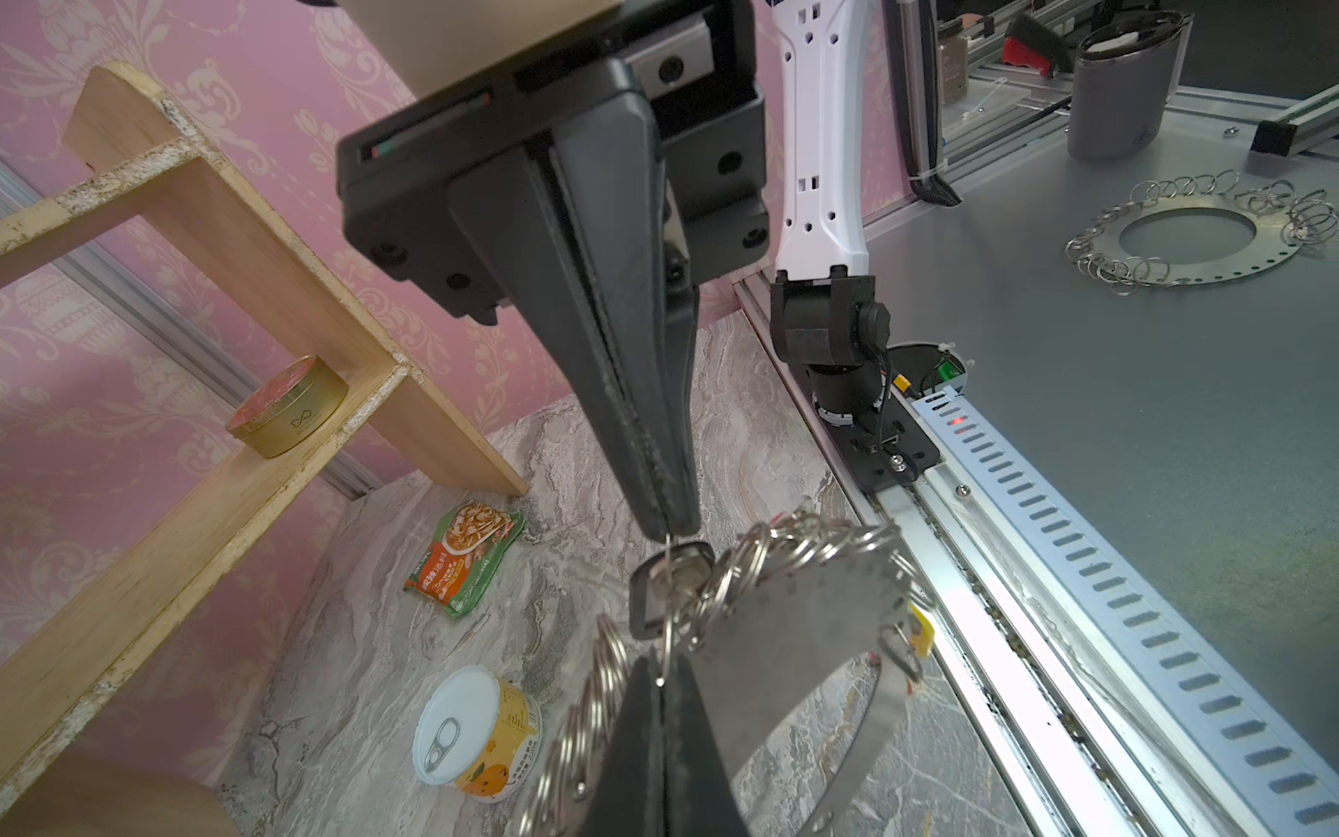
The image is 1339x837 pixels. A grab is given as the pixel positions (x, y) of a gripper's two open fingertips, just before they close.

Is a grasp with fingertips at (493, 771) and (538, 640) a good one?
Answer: No

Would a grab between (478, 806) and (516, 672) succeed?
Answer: Yes

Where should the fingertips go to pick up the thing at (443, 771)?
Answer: [[448, 806], [510, 670]]

